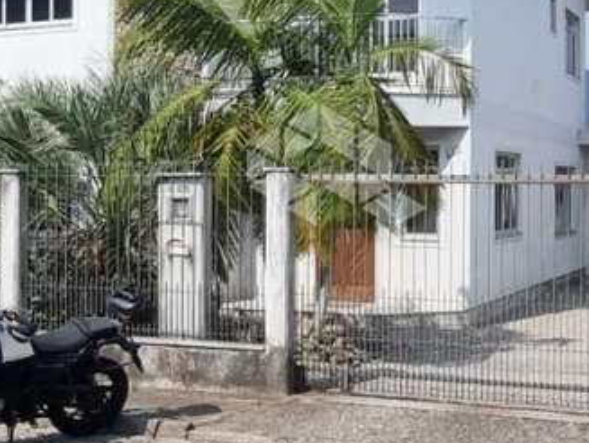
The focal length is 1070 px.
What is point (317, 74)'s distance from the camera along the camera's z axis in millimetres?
10344

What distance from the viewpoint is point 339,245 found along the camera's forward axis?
9.98 meters

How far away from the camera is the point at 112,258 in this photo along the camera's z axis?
1023 centimetres

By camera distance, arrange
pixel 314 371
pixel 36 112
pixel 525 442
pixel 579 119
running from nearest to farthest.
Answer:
pixel 525 442 → pixel 314 371 → pixel 36 112 → pixel 579 119

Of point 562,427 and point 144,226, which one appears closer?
point 562,427

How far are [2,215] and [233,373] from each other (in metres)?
2.80

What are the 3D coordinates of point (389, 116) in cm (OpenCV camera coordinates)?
(89, -98, 985)

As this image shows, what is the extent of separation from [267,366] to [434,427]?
1714 millimetres

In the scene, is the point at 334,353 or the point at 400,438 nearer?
the point at 400,438

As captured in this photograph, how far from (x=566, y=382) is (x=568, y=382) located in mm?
15

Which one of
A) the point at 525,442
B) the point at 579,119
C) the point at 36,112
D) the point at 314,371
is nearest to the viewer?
the point at 525,442

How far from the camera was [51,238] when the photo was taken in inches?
410

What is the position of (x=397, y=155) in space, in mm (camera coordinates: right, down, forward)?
(966, -618, 9974)

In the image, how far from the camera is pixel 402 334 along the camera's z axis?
31.6 feet

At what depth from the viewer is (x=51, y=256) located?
1037cm

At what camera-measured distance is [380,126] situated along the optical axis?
31.8 feet

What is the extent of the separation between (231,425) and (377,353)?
201 cm

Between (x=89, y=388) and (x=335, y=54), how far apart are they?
415 centimetres

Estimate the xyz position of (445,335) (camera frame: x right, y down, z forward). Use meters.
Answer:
(1.38, 1.04, 9.76)

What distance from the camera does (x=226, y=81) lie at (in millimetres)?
10392

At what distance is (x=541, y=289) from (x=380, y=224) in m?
6.20

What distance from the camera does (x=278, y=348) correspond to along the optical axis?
9018 mm

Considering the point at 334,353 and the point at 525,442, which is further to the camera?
the point at 334,353
